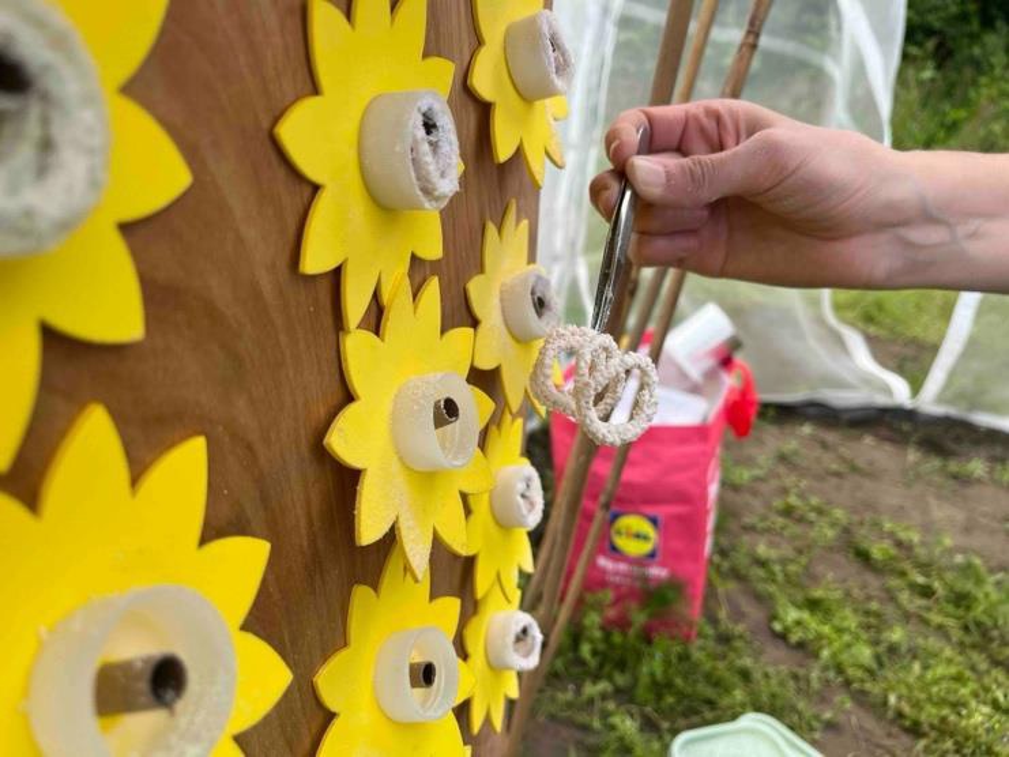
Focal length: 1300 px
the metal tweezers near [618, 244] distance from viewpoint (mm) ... 748
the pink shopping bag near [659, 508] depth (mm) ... 1580
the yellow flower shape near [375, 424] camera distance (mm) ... 594
